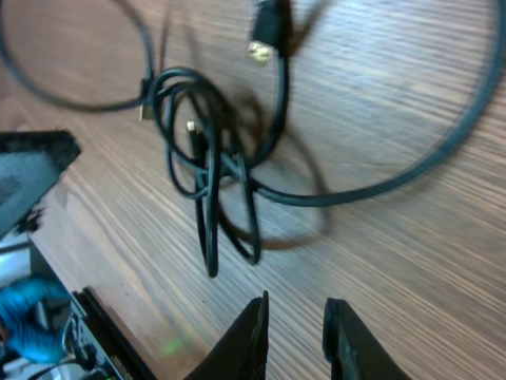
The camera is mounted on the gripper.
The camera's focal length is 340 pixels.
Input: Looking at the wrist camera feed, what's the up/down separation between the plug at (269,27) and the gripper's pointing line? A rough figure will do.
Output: up: 7 cm
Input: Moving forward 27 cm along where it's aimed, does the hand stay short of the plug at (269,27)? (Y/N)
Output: N
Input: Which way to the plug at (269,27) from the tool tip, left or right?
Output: left
